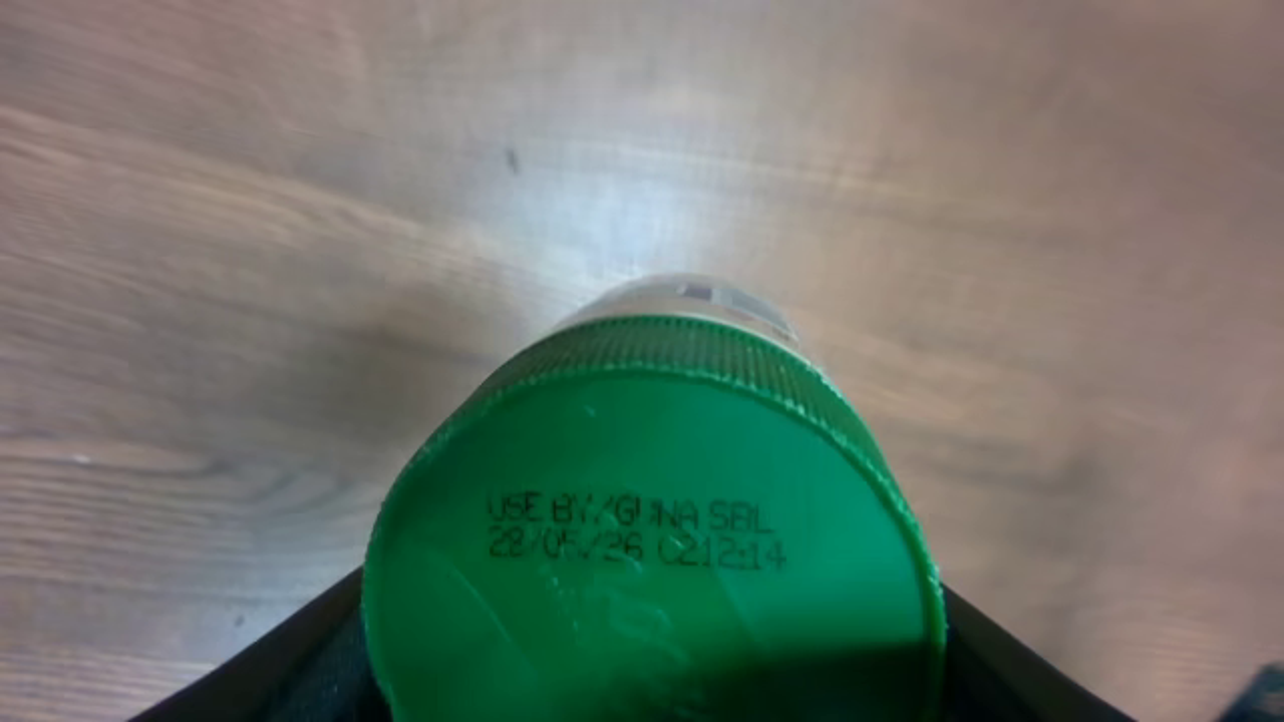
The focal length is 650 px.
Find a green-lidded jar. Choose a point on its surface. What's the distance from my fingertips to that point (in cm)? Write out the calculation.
Where the fingertips would meet: pixel (637, 593), depth ≈ 9.5 cm
Green-lidded jar: pixel (649, 560), depth ≈ 7.0 cm
Forward = object depth - fingertip depth = 7.0 - 9.5 = -2.5 cm
Right of the fingertips ≈ 0.1 cm
Down from the fingertips ≈ -1.2 cm
Distance = sqrt(forward^2 + right^2 + down^2) = sqrt((-2.5)^2 + 0.1^2 + (-1.2)^2) = 2.8 cm
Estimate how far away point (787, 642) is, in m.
0.071
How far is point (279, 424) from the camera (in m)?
0.373
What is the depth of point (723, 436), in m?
0.068
